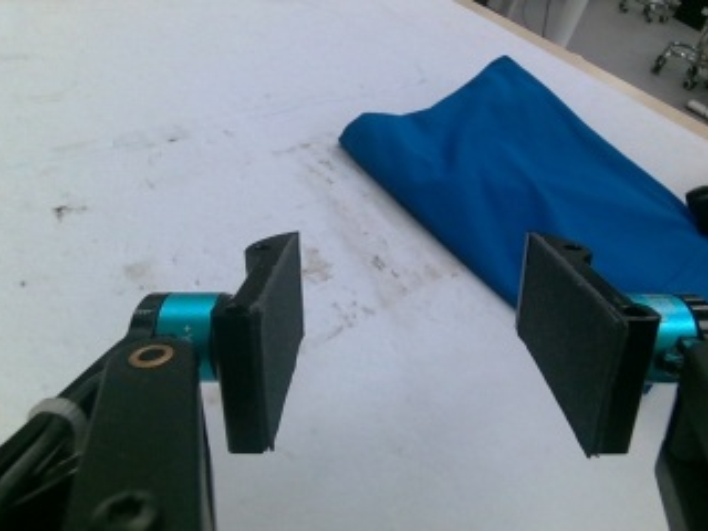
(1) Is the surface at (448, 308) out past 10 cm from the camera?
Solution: yep
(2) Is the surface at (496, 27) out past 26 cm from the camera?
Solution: yep
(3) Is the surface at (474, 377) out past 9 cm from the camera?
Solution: yep
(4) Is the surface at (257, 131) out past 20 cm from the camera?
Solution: yep
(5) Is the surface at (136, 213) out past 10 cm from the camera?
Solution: yep
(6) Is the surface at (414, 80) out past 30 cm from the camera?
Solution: yep
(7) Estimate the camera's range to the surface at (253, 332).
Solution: 7.7 cm
